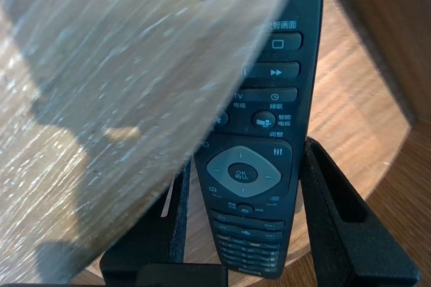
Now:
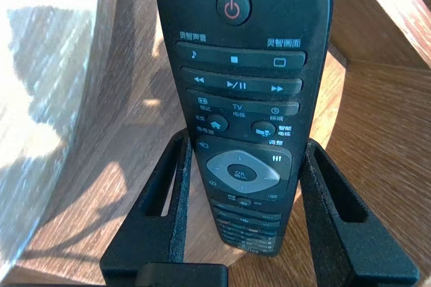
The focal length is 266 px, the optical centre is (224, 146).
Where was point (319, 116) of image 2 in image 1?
[368, 165]
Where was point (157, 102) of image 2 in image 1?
hidden
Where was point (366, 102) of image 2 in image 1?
[427, 166]
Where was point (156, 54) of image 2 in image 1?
hidden
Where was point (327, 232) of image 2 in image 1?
on the gripper
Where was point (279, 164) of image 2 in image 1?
on the gripper
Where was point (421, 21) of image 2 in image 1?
out of view
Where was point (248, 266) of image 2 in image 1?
out of view
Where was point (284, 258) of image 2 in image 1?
out of view
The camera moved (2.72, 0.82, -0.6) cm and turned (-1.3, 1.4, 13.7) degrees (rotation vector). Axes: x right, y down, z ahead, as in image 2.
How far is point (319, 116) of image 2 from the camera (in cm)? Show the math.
Match in image 1: (368, 165)
Lens distortion: small
Without the rotation = (368, 165) rotated by (1.3, -1.4, -13.7) degrees = (359, 125)
Disparity in x = 359 - 319 = 40 px
Pixels from centre = 359 - 224 = 135 px
Depth = (focal length × move right - pixels from centre × move ahead) / disparity = (266 × 2.72 - 135 × (-0.6)) / 40 = (723.52 - (-81)) / 40 = 804.52 / 40 = 20.1 cm
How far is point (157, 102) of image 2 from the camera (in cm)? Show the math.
Match in image 1: hidden, so can't triangulate
Depth ≈ 16.5 cm
